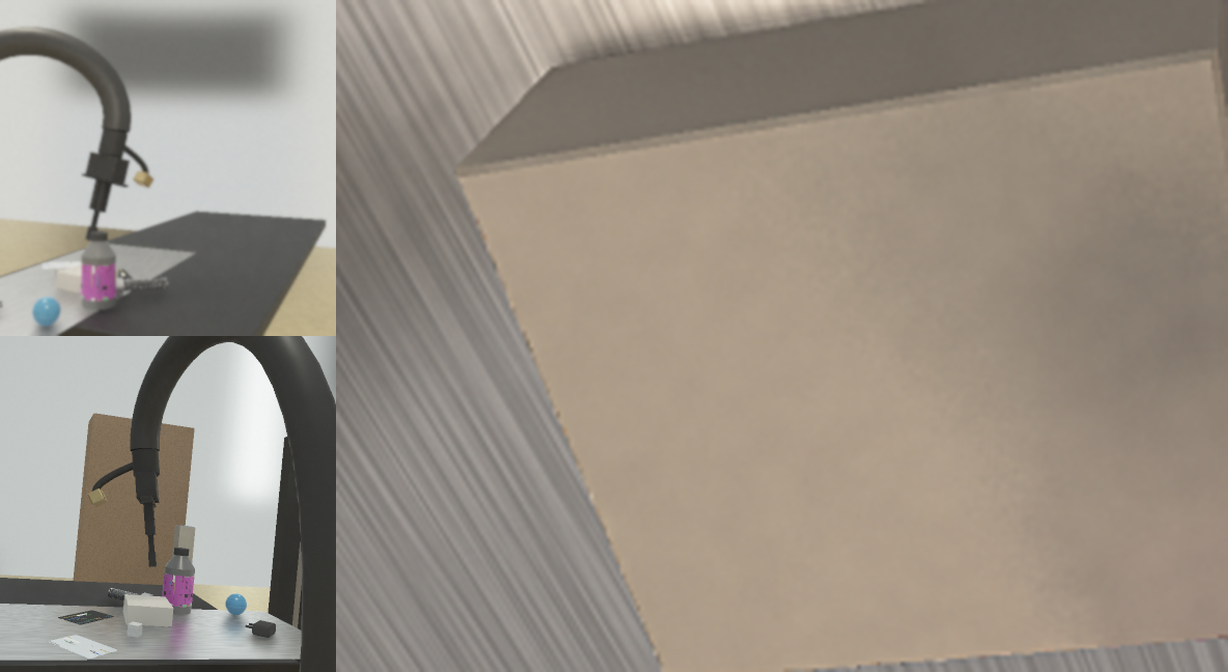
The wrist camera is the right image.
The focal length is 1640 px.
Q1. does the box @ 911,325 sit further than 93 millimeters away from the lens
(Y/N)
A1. Y.

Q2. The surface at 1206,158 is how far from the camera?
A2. That's 172 millimeters.

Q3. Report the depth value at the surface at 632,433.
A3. 209 millimeters or so.

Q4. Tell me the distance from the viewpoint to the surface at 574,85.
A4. Estimated at 213 millimeters.

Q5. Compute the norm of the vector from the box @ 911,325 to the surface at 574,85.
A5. It's about 55 millimeters.

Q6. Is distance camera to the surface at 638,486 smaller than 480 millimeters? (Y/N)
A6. Y.

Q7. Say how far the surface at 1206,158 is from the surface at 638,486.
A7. About 84 millimeters, straight-line.

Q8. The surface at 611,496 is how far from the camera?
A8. I'd estimate 215 millimeters.

